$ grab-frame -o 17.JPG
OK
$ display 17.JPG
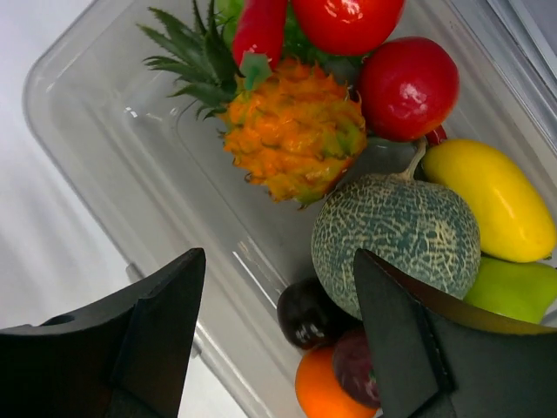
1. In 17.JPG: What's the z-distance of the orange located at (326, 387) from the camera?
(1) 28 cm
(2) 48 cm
1
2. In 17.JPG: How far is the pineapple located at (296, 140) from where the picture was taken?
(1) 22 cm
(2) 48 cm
1
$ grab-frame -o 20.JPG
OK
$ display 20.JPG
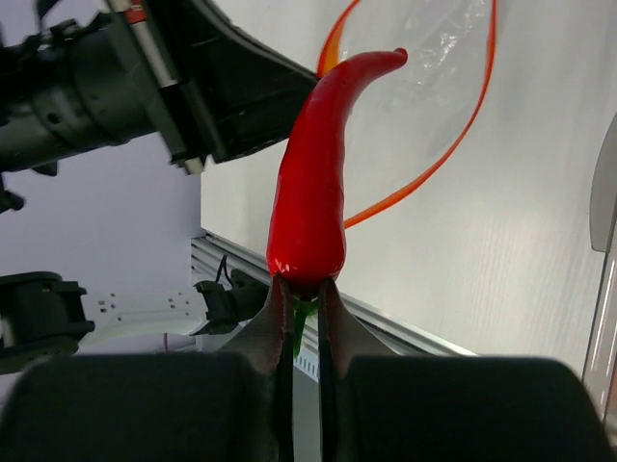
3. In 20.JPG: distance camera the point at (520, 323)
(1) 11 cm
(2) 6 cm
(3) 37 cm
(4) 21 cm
3
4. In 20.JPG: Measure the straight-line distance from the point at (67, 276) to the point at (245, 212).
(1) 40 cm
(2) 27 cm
1
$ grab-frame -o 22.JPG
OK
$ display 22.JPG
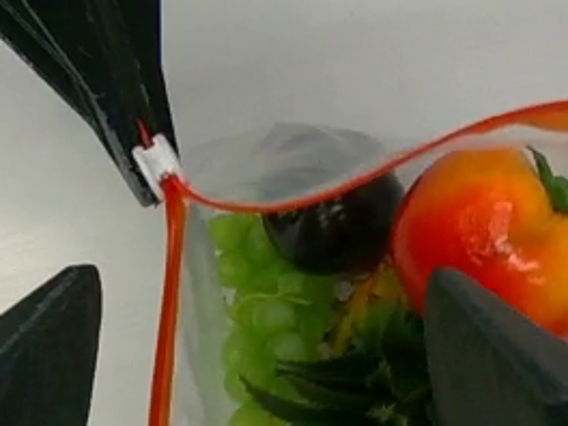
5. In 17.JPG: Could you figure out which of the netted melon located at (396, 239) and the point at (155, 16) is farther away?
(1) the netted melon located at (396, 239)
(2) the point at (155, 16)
2
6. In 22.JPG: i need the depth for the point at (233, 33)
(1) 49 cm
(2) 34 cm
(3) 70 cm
1
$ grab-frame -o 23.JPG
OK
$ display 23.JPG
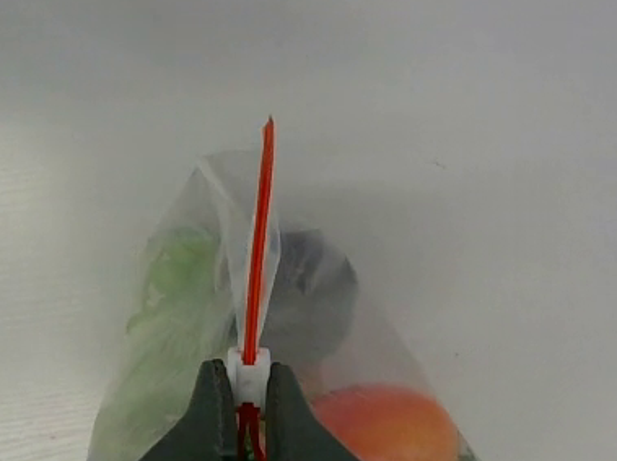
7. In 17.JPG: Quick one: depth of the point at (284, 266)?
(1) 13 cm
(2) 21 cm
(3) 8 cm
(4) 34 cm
4
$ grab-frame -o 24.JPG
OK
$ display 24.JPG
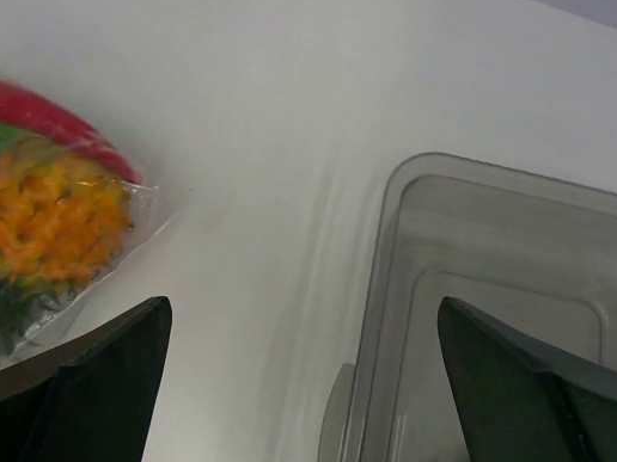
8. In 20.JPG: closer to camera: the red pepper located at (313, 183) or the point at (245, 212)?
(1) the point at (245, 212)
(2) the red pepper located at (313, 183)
2
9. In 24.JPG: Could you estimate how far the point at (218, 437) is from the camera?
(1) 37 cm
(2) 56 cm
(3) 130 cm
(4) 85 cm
1
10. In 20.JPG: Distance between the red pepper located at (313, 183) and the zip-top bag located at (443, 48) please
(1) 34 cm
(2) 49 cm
1
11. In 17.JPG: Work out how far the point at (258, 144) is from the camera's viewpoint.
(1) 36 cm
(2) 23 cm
2
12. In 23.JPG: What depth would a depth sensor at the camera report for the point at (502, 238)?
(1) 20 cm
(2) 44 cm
2
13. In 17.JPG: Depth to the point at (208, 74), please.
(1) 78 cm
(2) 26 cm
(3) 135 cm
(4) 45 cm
2
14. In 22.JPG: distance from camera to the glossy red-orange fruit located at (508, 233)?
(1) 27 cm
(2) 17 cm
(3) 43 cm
1
